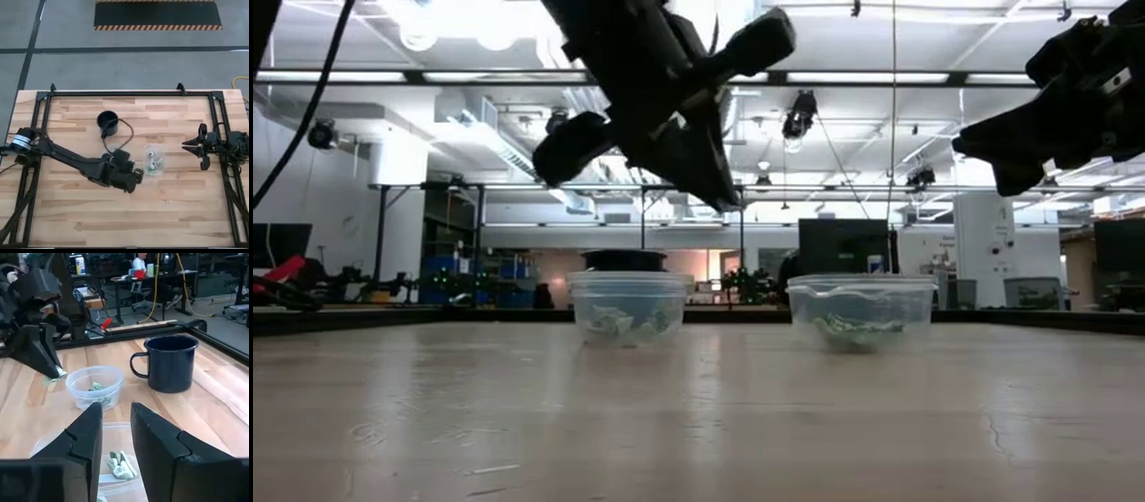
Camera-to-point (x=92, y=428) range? 0.077 m.
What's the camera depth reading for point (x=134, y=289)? 3.691 m.
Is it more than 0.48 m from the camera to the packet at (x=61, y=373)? Nope.
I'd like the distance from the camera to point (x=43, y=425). 0.377 m.
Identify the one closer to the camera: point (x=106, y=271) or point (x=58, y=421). Point (x=58, y=421).
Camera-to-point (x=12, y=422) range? 0.387 m.
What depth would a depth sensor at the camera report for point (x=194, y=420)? 0.372 m.
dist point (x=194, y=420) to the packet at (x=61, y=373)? 0.222 m.
